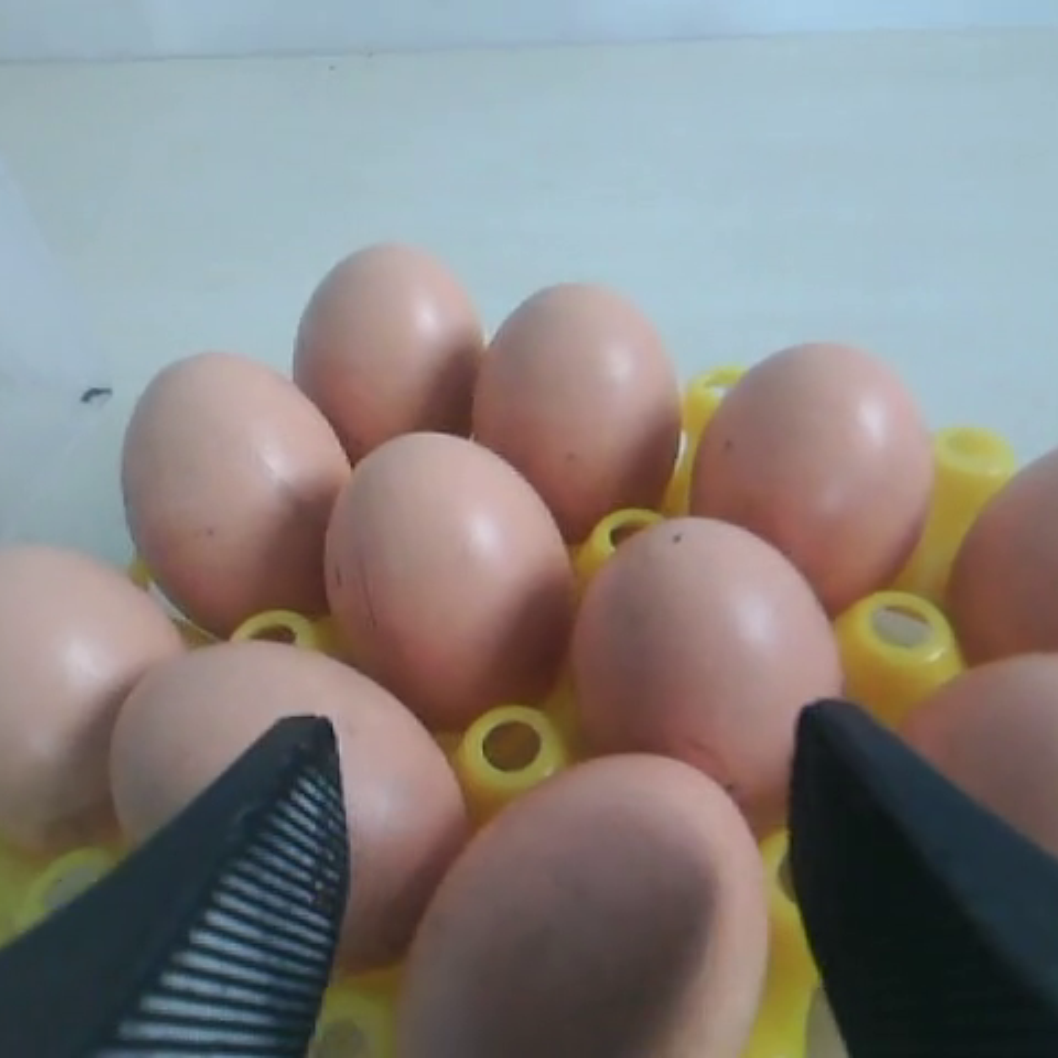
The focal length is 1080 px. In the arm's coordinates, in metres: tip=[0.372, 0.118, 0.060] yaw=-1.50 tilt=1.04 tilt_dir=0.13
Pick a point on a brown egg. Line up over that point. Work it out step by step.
Brown egg: pixel (591, 940)
Going straight down, the gripper lands at: (575, 848)
Offset right in the picture ≈ 0.001 m
Offset up in the picture ≈ -0.010 m
Picture right, in the arm's axes = (cos(yaw), sin(yaw)) = (cos(-1.50), sin(-1.50)) = (0.071, -0.997)
Picture up, in the arm's axes = (-sin(yaw), cos(yaw)) = (0.997, 0.071)
Move = offset right * picture right + offset up * picture up = 0.001 * (0.071, -0.997) + (-0.010) * (0.997, 0.071) = (-0.010, -0.002) m
Goal = tip + move = (0.372, 0.118) + (-0.010, -0.002) = (0.362, 0.116) m
Length of the move = sqrt((-0.010)^2 + (-0.002)^2) = 0.010 m
Lined up already (within 0.02 m)? 0.010 < 0.02, so yes
